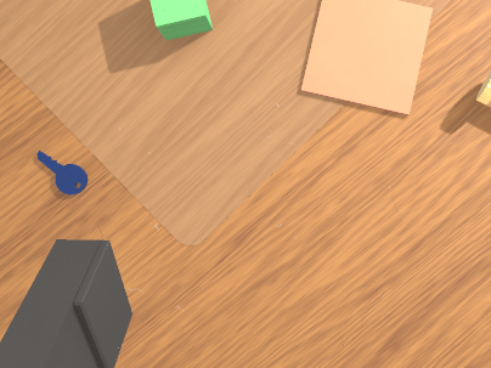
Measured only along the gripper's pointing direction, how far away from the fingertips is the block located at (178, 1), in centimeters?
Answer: 27.9 centimetres
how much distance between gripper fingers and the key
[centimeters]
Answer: 30.7 centimetres
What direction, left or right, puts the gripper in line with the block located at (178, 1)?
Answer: left
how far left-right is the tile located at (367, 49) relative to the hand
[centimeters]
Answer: right by 3.2 centimetres
